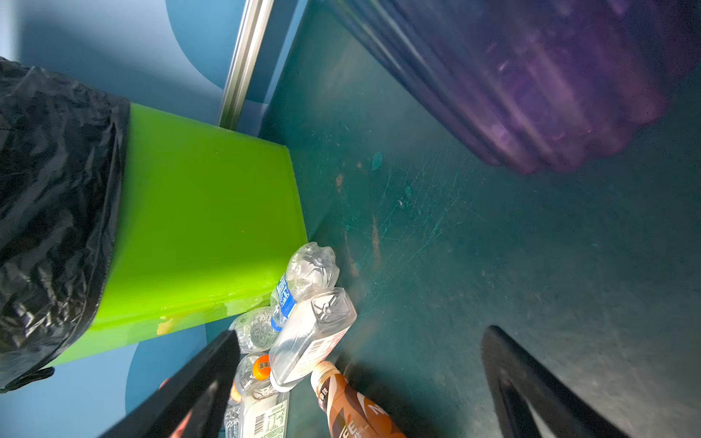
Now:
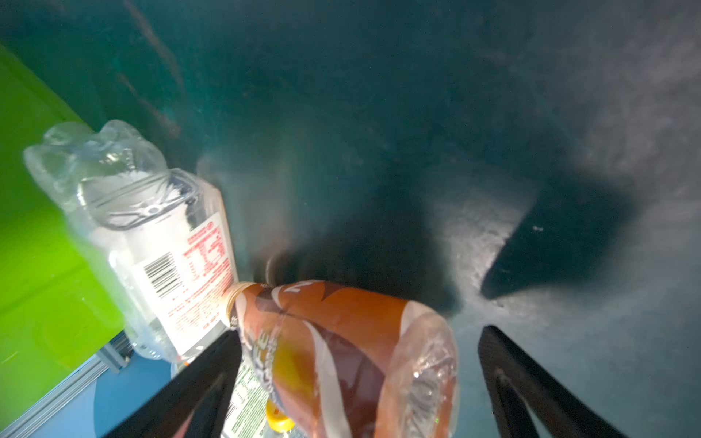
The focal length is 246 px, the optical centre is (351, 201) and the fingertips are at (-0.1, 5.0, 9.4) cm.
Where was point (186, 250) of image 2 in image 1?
[329, 340]
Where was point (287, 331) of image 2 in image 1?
[368, 436]
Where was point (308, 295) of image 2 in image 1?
[382, 422]
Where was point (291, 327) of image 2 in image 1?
[371, 435]
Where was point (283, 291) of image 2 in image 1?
[367, 404]
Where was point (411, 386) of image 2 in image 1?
out of view
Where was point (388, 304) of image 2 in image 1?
out of view
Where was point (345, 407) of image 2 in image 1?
out of view
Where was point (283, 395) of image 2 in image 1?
out of view
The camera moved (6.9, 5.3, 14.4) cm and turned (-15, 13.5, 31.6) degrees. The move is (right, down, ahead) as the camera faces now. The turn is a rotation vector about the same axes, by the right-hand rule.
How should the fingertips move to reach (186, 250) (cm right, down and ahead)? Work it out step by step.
In image 1: (329, 340)
Lens distortion: small
Without the rotation = (329, 340) rotated by (15, -13.5, -31.6) degrees = (331, 275)
Disparity in x = 331 − 186 = 145 px
Pixels from centre = 331 − 351 = -20 px
Depth = (focal length × move right − pixels from centre × move ahead) / disparity = (246 × 6.9 − (-20) × 14.4) / 145 = (1697.4 − (-288)) / 145 = 1985.4 / 145 = 13.7 cm
Right of the camera = (x − centre x) × depth / focal length = (186 − 351) × 13.7 / 246 = -9.2 cm
Down from the camera = (y − centre y) × depth / focal length = (250 − 201) × 13.7 / 246 = 2.7 cm
From the fingertips = (right, down, depth) − fingertips = (-9.2, 2.7, 13.7) − (-0.1, 5.0, 9.4) = (-9.1, -2.3, 4.3) cm
Is that point where the fingertips would close? no
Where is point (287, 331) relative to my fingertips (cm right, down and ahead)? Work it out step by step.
In image 1: (368, 436)
Lens distortion: small, but non-square pixels can throw off triangulation
Estimated depth ≈ 10.6 cm
Right of the camera ≈ -2.8 cm
Down from the camera ≈ 5.3 cm
From the fingertips = (right, down, depth) − fingertips = (-2.8, 5.3, 10.6) − (-0.1, 5.0, 9.4) = (-2.7, 0.3, 1.2) cm
Is that point where the fingertips would close? maybe
